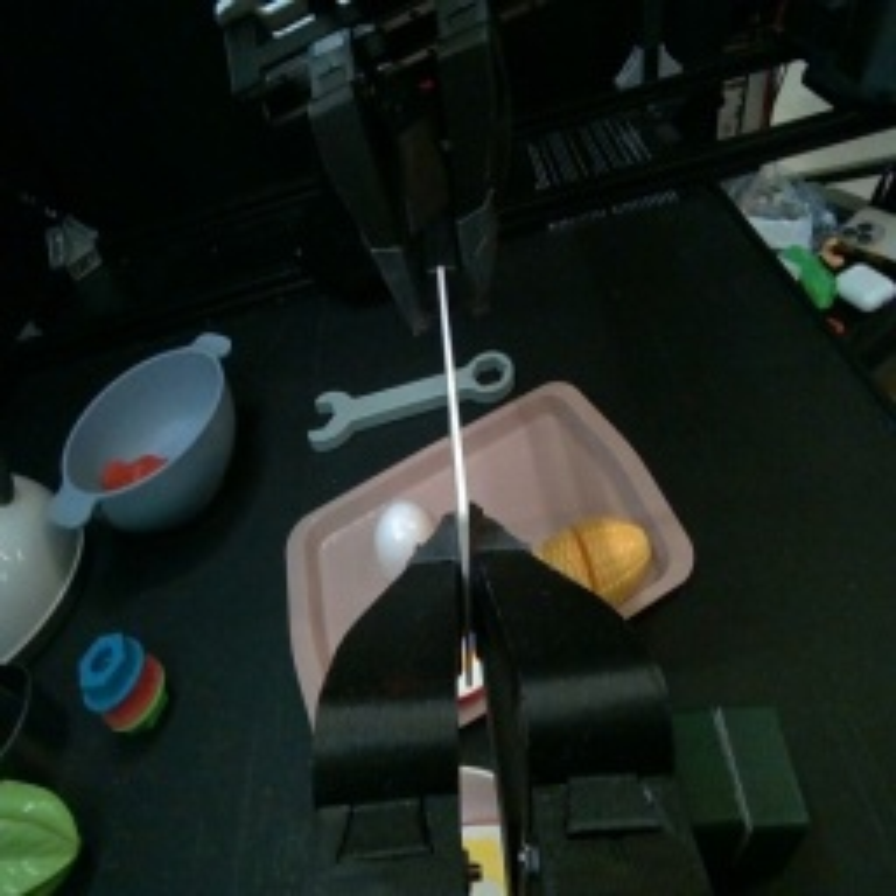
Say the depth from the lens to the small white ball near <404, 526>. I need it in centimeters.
approx. 33.6 centimeters
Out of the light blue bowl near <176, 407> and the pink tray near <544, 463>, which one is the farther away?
the light blue bowl
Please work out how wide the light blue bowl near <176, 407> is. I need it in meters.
approx. 0.122 meters
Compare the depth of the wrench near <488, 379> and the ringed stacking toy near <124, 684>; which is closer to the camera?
the ringed stacking toy
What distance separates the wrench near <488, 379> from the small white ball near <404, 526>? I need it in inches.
approx. 5.7 inches
